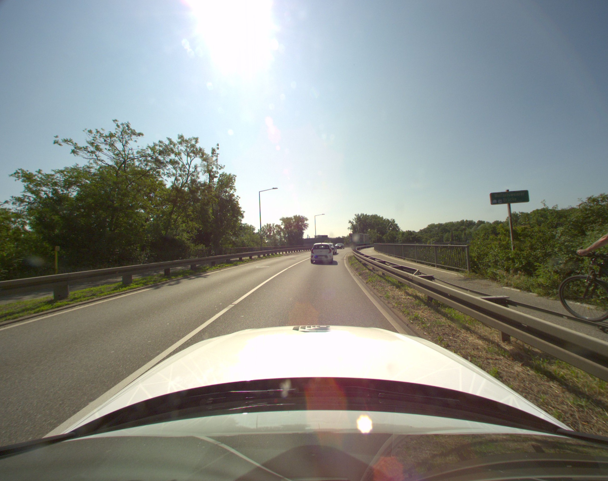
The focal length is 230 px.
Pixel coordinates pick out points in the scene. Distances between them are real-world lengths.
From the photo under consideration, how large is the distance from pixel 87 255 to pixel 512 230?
54.9 ft

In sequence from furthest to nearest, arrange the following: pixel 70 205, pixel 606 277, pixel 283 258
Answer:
1. pixel 283 258
2. pixel 70 205
3. pixel 606 277

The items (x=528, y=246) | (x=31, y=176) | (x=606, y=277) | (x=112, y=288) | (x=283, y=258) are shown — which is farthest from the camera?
(x=283, y=258)

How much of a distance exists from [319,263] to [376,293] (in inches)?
389

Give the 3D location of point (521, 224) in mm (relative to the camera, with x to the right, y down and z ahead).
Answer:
(6498, -439, 6927)

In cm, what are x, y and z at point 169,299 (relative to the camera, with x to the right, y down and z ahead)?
(-374, 159, 613)

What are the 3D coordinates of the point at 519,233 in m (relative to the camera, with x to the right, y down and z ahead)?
(6.33, -0.16, 6.80)

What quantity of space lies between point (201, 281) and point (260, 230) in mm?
21878

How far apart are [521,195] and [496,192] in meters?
0.67

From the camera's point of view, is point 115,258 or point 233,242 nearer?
point 115,258

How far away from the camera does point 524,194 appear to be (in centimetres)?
643

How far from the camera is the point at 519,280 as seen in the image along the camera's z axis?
5778 millimetres

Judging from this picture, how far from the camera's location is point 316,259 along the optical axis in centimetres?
1601

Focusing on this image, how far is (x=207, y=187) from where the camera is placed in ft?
51.7

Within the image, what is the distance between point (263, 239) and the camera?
108ft

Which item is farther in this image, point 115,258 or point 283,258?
point 283,258

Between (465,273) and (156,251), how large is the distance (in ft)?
56.9

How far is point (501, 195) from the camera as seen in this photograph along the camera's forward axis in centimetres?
647

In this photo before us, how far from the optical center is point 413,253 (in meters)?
13.1

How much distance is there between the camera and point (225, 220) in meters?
20.8

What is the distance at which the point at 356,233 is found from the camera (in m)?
53.8

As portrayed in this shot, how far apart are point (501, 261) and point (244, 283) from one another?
805 centimetres

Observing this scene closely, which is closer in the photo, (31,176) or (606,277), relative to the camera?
(606,277)
